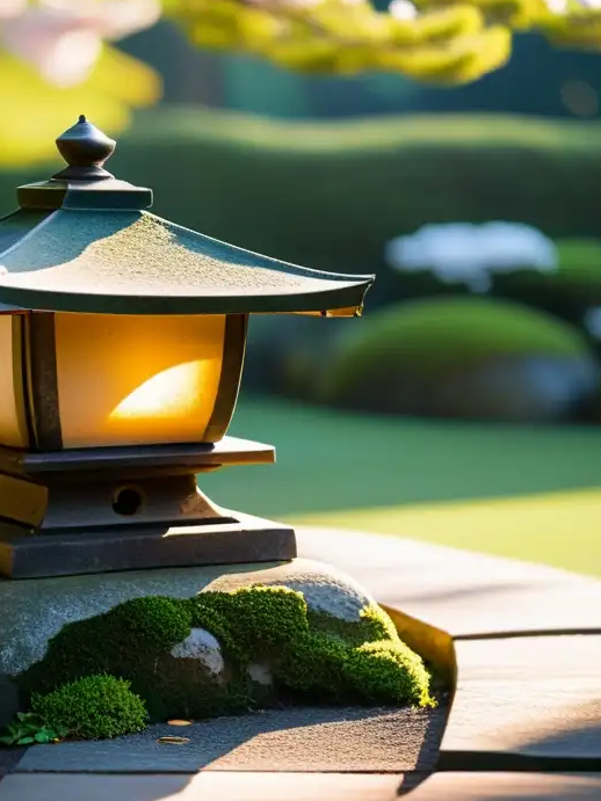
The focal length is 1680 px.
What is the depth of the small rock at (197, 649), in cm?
375.8
